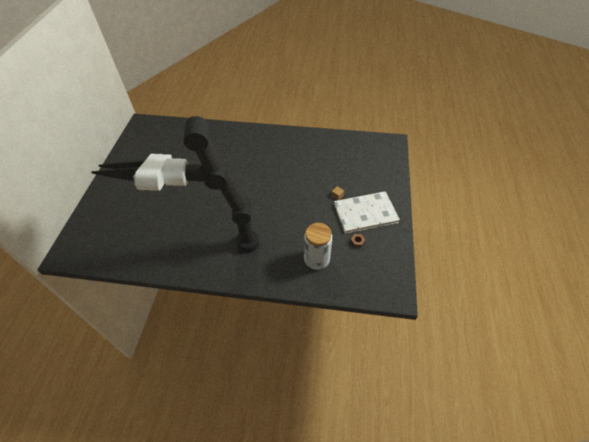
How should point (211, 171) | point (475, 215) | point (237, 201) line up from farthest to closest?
point (475, 215) > point (237, 201) > point (211, 171)

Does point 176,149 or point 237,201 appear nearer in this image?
point 237,201

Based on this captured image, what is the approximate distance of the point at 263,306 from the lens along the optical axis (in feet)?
6.585

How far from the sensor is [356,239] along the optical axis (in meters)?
1.239

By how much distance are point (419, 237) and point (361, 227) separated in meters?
1.131

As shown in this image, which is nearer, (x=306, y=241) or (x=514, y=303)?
(x=306, y=241)

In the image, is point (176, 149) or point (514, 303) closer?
point (176, 149)

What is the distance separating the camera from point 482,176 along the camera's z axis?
2.537 metres

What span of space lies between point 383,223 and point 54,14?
3.954 ft

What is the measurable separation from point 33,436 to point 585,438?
2.365 m

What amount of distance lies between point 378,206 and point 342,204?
0.392 feet

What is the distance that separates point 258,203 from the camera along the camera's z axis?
1.337 meters

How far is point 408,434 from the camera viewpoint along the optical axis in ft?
5.382

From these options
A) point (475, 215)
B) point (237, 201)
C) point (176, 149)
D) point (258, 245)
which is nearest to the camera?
point (237, 201)

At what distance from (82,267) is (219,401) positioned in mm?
918

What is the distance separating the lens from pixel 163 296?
80.69 inches

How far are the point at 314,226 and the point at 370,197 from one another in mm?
320

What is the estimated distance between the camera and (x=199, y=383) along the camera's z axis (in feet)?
5.838

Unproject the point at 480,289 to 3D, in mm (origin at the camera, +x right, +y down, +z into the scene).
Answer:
(993, 368, 2042)

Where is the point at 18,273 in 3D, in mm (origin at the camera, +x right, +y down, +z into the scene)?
(-1549, 296, 2149)

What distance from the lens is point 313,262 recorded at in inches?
44.88

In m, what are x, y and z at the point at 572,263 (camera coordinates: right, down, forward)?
(1.548, 0.236, 2.130)

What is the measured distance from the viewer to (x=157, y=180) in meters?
0.864
